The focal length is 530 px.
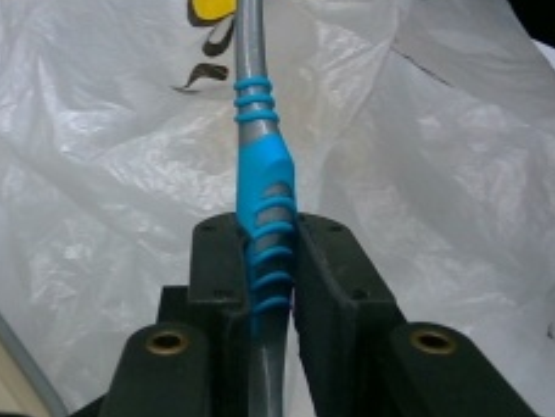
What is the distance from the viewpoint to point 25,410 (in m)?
0.221

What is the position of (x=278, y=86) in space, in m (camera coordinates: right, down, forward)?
(0.000, -0.042, 0.185)

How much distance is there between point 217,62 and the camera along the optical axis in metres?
0.225

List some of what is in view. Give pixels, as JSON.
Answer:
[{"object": "toothbrush", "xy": [264, 179]}]

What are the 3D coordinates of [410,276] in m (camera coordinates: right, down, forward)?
(0.073, 0.039, 0.305)

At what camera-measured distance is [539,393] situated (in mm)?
278

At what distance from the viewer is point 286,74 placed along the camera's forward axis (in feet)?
0.603

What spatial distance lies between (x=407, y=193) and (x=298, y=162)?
0.585 ft

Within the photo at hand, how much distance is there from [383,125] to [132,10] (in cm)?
17.5

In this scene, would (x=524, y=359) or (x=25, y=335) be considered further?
(x=524, y=359)

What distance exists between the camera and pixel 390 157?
34.6cm

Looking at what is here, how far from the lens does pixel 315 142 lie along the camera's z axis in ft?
0.559

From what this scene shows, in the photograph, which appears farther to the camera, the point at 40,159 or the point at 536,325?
the point at 536,325

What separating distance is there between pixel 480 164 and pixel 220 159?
22.3cm

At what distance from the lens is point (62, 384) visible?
0.233m

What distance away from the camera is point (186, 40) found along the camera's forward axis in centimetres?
29.2

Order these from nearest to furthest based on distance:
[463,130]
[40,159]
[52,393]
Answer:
1. [52,393]
2. [40,159]
3. [463,130]

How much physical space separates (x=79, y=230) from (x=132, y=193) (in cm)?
2.9
